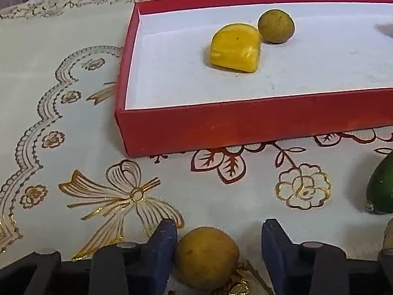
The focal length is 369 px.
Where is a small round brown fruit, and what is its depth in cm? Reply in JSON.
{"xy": [206, 258], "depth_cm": 14.2}
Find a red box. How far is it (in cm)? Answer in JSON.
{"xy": [316, 117], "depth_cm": 21.0}
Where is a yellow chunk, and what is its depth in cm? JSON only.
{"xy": [236, 47], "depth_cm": 26.9}
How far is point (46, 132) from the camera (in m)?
0.240
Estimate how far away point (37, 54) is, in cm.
33.9
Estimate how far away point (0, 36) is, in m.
0.388
